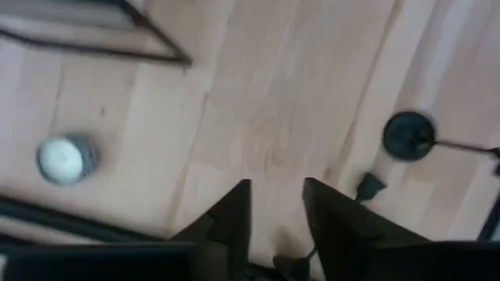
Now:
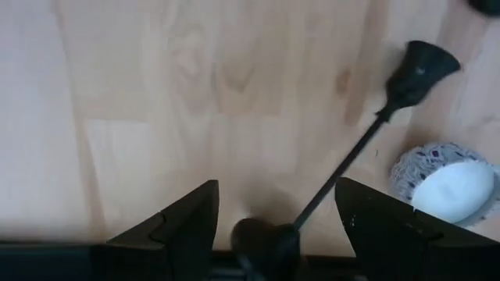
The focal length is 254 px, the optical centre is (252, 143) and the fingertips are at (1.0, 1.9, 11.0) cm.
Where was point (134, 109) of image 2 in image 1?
[220, 162]
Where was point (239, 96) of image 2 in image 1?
[277, 169]
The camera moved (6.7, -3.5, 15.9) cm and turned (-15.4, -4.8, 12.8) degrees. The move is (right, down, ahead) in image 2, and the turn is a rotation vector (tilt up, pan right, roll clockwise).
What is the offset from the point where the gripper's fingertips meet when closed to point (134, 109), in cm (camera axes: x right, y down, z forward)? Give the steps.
In image 1: (220, 162)
Lens distortion: small
With the camera's turn undone = (220, 162) rotated by (15.4, 4.8, -12.8) degrees = (238, 98)
Parallax in x = 238 - 134 = 104 px
Pixels from centre = 238 - 252 = -14 px
Depth = (focal length * move right - pixels from centre * move ahead) / parallax = (254 * 6.7 - (-14) * 15.9) / 104 = (1701.8 - (-222.6)) / 104 = 1924.4 / 104 = 18.5 cm
Right of the camera = (x - centre x) * depth / focal length = (134 - 252) * 18.5 / 254 = -8.6 cm
Down from the camera = (y - centre y) * depth / focal length = (109 - 143) * 18.5 / 254 = -2.5 cm
Offset = (right, down, depth) - fingertips = (-8.6, -2.5, 18.5) - (1.0, 1.9, 11.0) = (-9.6, -4.4, 7.5) cm
Would the fingertips close on that exact spot? no
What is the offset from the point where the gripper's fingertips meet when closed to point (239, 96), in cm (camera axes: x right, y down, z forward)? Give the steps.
In image 1: (277, 169)
Lens distortion: small
With the camera's turn undone = (277, 169) rotated by (15.4, 4.8, -12.8) degrees = (297, 92)
Parallax in x = 297 - 239 = 58 px
Pixels from centre = 297 - 252 = 45 px
Depth = (focal length * move right - pixels from centre * move ahead) / parallax = (254 * 6.7 - 45 * 15.9) / 58 = (1701.8 - 715.5) / 58 = 986.3 / 58 = 17.0 cm
Right of the camera = (x - centre x) * depth / focal length = (239 - 252) * 17.0 / 254 = -0.9 cm
Down from the camera = (y - centre y) * depth / focal length = (96 - 143) * 17.0 / 254 = -3.1 cm
Offset = (right, down, depth) - fingertips = (-0.9, -3.1, 17.0) - (1.0, 1.9, 11.0) = (-1.9, -5.0, 6.0) cm
Would the fingertips close on that exact spot? no
